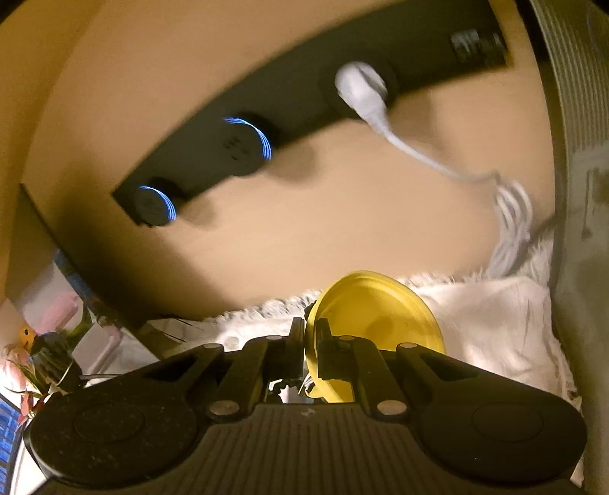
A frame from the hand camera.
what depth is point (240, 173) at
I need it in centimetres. 25.3 cm
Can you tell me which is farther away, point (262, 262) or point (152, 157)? point (262, 262)
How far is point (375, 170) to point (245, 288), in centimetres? 27.1 cm
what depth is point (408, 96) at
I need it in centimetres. 21.2 cm
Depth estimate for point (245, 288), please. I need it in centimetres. 43.6 cm
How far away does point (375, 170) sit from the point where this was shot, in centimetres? 27.1 cm
